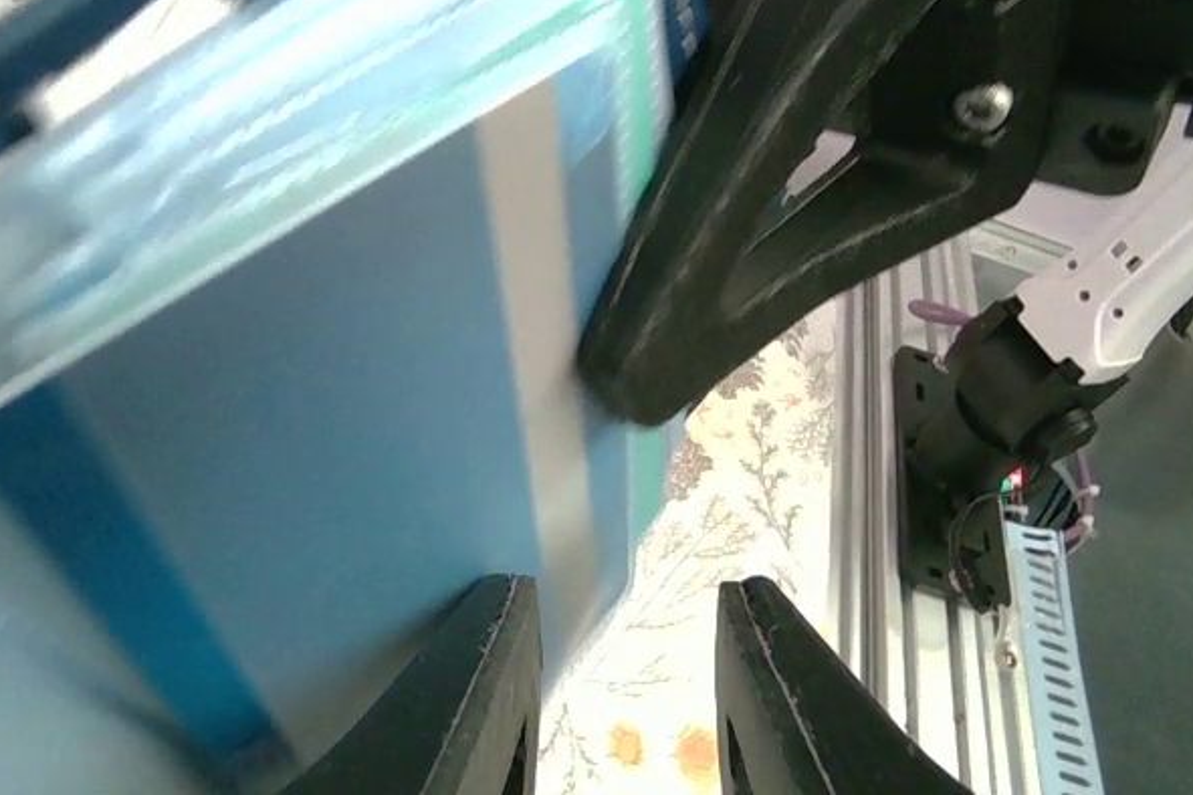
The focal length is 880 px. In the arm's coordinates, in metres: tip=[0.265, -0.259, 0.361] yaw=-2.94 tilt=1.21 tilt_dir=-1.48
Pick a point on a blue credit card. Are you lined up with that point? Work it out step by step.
Blue credit card: at (319, 432)
Spot straight below the gripper: below the image
Error right in the image ≈ -0.033 m
Error up in the image ≈ 0.000 m
Image right, in the arm's axes = (cos(yaw), sin(yaw)) = (cos(-2.94), sin(-2.94)) = (-0.980, -0.200)
Image up, in the arm's axes = (-sin(yaw), cos(yaw)) = (0.200, -0.980)
Move = error right · image right + error up · image up = -0.033 · (-0.980, -0.200) + 0.000 · (0.200, -0.980) = (0.032, 0.007) m
Goal = tip + move = (0.265, -0.259) + (0.032, 0.007) = (0.297, -0.252) m
Distance to move = √(0.032² + 0.007²) = 0.033 m
Lined up (within 0.02 m)? 0.033 ≥ 0.02, so no
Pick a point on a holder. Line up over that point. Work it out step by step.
Holder: at (57, 89)
Spot straight below the gripper: below the image
Error right in the image ≈ -0.048 m
Error up in the image ≈ 0.002 m
Image right, in the arm's axes = (cos(yaw), sin(yaw)) = (cos(-2.94), sin(-2.94)) = (-0.980, -0.200)
Image up, in the arm's axes = (-sin(yaw), cos(yaw)) = (0.200, -0.980)
Move = error right · image right + error up · image up = -0.048 · (-0.980, -0.200) + 0.002 · (0.200, -0.980) = (0.047, 0.008) m
Goal = tip + move = (0.265, -0.259) + (0.047, 0.008) = (0.312, -0.251) m
Distance to move = √(0.047² + 0.008²) = 0.048 m
Lined up to begin with (within 0.02 m)? 0.048 ≥ 0.02, so no
